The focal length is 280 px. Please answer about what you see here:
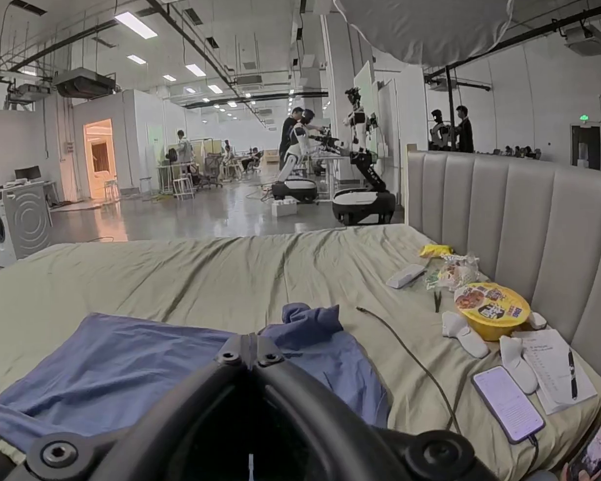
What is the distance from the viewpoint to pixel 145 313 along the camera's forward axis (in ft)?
2.041

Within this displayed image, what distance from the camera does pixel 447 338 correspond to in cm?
52.5

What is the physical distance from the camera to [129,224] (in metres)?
3.711

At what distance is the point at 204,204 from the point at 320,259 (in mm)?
4491

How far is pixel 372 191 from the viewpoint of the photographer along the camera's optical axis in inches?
123.45

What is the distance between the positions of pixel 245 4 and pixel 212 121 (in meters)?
3.510

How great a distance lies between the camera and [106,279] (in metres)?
0.787

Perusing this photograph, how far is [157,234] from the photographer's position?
10.331 feet

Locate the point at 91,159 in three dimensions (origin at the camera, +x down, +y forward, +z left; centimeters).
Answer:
(-223.2, 597.4, 578.1)

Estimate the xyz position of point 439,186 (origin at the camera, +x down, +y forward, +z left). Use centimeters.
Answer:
(-19.0, 97.0, -53.4)

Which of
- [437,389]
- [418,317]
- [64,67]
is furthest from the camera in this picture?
[64,67]

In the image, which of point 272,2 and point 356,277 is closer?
point 356,277

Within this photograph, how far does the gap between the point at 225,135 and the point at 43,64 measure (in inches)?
229.30

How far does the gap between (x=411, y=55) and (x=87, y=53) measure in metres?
8.246

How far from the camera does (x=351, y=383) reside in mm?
429

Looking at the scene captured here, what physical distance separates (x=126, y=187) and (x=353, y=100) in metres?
6.383

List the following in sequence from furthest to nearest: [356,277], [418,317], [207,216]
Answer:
[207,216], [356,277], [418,317]

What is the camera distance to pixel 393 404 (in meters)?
0.388

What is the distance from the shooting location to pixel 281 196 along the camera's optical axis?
423.7 centimetres

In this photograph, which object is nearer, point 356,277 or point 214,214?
point 356,277

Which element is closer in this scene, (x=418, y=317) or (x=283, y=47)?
(x=418, y=317)

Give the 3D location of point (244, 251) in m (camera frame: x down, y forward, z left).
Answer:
(0.046, 1.057, 0.215)

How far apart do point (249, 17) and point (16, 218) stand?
7.711 metres
